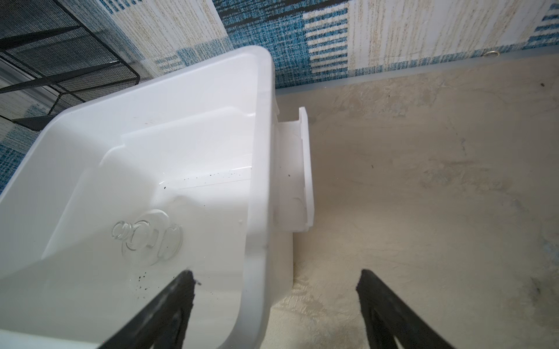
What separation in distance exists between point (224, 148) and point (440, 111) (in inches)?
12.75

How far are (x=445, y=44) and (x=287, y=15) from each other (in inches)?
10.26

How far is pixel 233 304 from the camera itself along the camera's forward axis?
261 mm

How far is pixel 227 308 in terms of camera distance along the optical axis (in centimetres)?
26.1

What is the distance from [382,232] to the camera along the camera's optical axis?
0.24 m

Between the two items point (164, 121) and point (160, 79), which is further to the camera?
point (164, 121)

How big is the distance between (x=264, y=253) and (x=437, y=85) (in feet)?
1.20

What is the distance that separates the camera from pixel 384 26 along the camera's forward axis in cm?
31.4

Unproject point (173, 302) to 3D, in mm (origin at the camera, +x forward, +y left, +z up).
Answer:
(77, 40, -48)

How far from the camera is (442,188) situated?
24.4cm

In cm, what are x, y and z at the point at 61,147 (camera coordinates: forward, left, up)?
(27.3, 29.9, 3.2)

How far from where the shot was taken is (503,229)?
21.0cm

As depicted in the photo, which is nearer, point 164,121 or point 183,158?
point 164,121

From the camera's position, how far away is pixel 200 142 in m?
0.30

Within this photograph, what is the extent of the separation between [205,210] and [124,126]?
0.17 m

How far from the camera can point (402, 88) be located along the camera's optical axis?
0.32 m

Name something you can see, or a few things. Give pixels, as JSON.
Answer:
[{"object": "clear glass flask", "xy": [148, 239]}]

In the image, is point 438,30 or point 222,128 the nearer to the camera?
point 222,128
